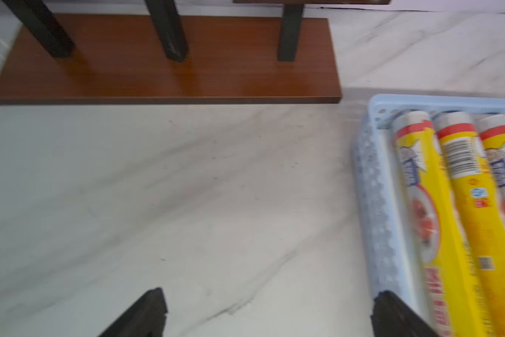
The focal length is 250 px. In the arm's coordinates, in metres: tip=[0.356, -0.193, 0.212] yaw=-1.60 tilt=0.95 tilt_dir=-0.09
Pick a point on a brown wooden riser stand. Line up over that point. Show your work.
Brown wooden riser stand: at (169, 59)
Going straight down, the gripper lands at: (256, 302)
Offset right in the picture ≈ -0.137 m
Offset up in the picture ≈ 0.291 m
Picture right, in the arm's axes = (cos(yaw), sin(yaw)) = (cos(-1.60), sin(-1.60)) = (-0.029, -1.000)
Picture up, in the arm's axes = (-sin(yaw), cos(yaw)) = (1.000, -0.029)
Move = offset right × picture right + offset up × picture up = -0.137 × (-0.029, -1.000) + 0.291 × (1.000, -0.029) = (0.295, 0.129) m
New position = tip + move = (0.356, -0.193) + (0.295, 0.129) = (0.651, -0.064) m
Distance to move = √(0.295² + 0.129²) = 0.322 m
Lined up to begin with (within 0.02 m)? 0.322 ≥ 0.02, so no
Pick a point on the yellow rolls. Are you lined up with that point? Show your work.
Yellow rolls: at (462, 213)
Going straight down, the gripper lands at: (256, 302)
Offset right in the picture ≈ 0.212 m
Offset up in the picture ≈ 0.077 m
Picture right, in the arm's axes = (cos(yaw), sin(yaw)) = (cos(-1.60), sin(-1.60)) = (-0.029, -1.000)
Picture up, in the arm's axes = (-sin(yaw), cos(yaw)) = (1.000, -0.029)
Move = offset right × picture right + offset up × picture up = 0.212 × (-0.029, -1.000) + 0.077 × (1.000, -0.029) = (0.071, -0.214) m
New position = tip + move = (0.356, -0.193) + (0.071, -0.214) = (0.427, -0.407) m
Distance to move = √(0.071² + (-0.214)²) = 0.225 m
Lined up (within 0.02 m)? 0.225 ≥ 0.02, so no
